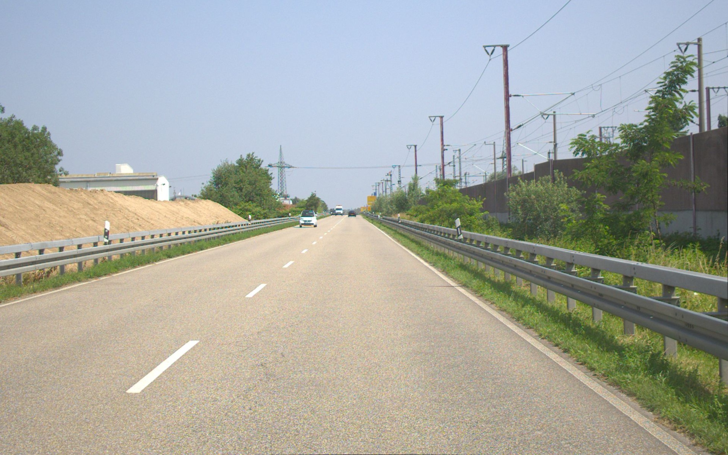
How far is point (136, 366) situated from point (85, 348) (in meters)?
1.75

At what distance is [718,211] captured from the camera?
3643cm

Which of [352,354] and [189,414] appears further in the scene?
[352,354]

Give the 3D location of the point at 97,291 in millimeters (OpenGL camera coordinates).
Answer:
(-4999, -1280, -24577)

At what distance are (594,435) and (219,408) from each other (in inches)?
113

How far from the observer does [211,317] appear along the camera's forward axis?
18.1 m

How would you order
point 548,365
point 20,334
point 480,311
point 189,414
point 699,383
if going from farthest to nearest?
point 480,311, point 20,334, point 548,365, point 699,383, point 189,414

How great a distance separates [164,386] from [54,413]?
5.20 feet

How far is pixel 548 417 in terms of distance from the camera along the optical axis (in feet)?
31.5

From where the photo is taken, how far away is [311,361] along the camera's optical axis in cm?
1300

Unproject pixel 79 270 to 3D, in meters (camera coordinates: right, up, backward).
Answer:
(-6.75, -1.12, -31.05)

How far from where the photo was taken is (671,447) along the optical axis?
27.3 ft

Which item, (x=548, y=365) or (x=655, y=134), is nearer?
(x=548, y=365)

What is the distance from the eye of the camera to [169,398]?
34.4ft

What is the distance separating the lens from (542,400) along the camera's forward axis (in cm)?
1044

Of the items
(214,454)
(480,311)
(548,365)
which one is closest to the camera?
(214,454)

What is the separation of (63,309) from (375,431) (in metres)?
11.7

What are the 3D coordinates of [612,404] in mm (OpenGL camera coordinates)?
(2003, -1435, -10355)

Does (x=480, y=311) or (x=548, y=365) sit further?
(x=480, y=311)

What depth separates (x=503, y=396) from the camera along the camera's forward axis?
35.1 feet

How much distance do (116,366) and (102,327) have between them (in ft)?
14.5

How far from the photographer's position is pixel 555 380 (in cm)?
1166

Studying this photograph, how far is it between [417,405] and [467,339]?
5331 millimetres
